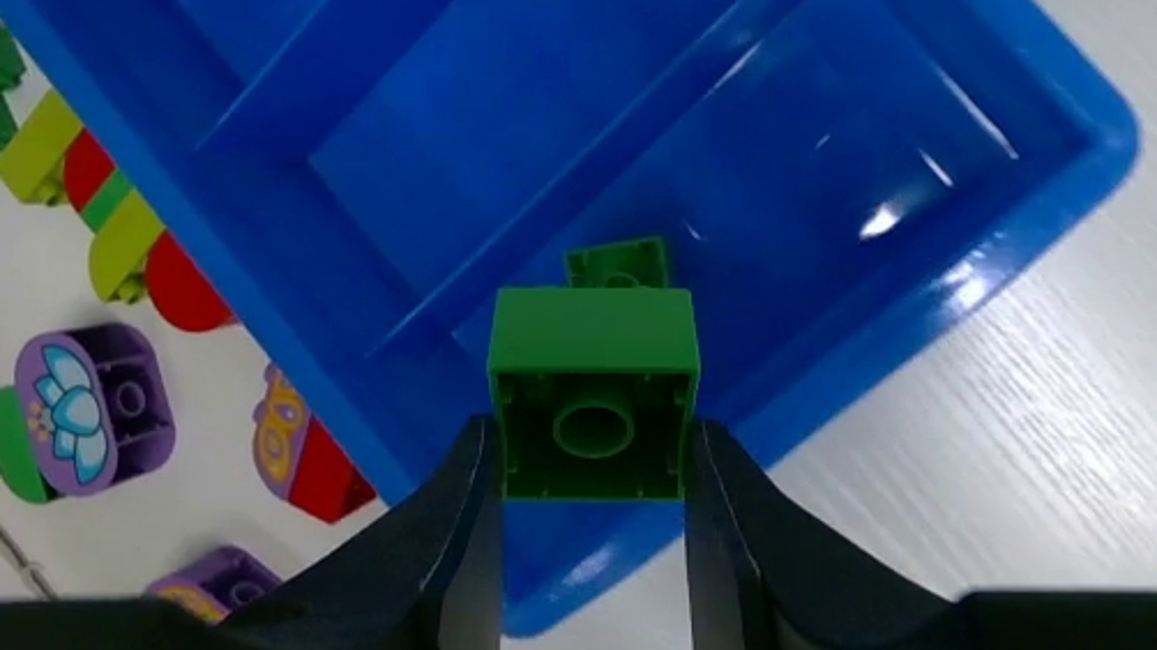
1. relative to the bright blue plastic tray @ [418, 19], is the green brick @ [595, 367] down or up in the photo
Down
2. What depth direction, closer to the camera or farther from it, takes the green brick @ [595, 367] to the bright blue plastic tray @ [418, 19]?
Farther
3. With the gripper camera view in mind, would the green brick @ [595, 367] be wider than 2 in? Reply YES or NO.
NO
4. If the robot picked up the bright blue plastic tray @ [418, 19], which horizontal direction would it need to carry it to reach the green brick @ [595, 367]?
Right
